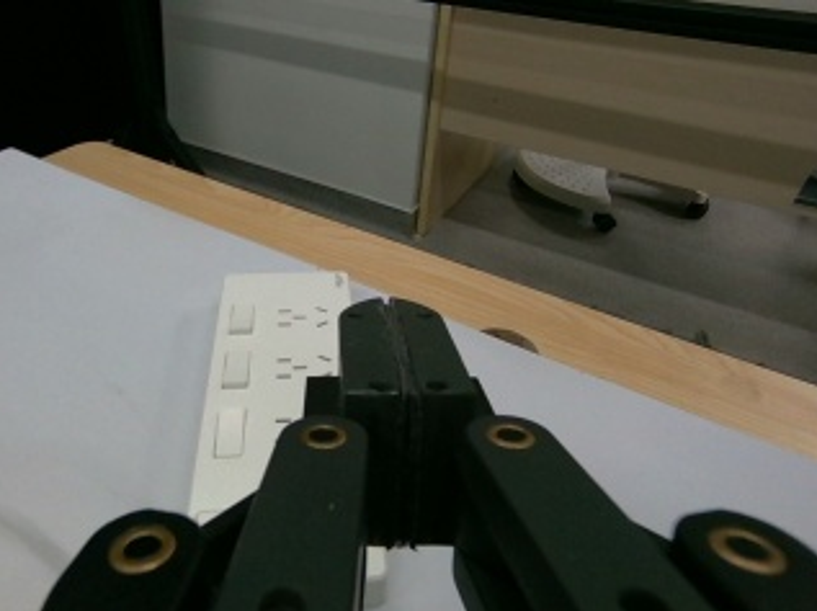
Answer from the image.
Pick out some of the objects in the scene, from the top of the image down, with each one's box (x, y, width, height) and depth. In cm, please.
1. office chair: [513, 150, 196, 82], 170.1 cm
2. white power strip: [188, 271, 199, 335], 33.9 cm

